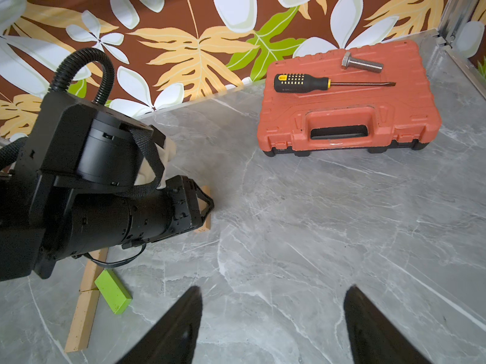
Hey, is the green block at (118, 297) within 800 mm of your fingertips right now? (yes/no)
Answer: yes
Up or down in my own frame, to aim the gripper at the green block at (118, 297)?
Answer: down
